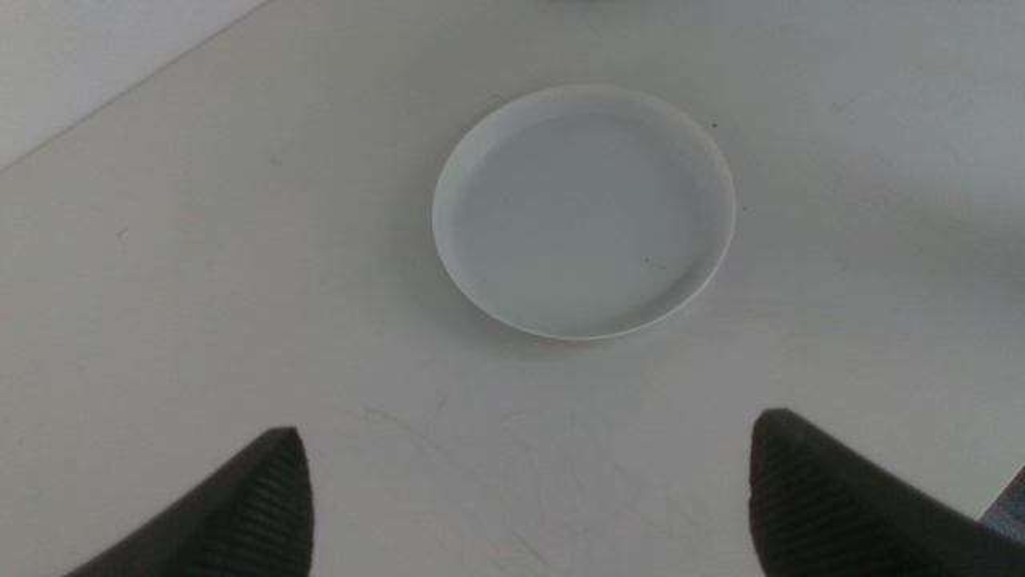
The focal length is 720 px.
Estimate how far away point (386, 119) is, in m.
0.540
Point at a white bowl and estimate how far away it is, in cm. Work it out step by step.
Position in the image: (585, 209)
Endpoints: (433, 203), (734, 222)
Size in pixels = sqrt((734 - 433)^2 + (222 - 203)^2) = 302 px
Actual size ≈ 19.1 cm
Depth = focal length * actual size / size in pixels = 720 * 19.1 / 302 = 45.5 cm
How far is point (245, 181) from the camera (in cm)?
52.5
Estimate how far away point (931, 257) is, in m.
0.437
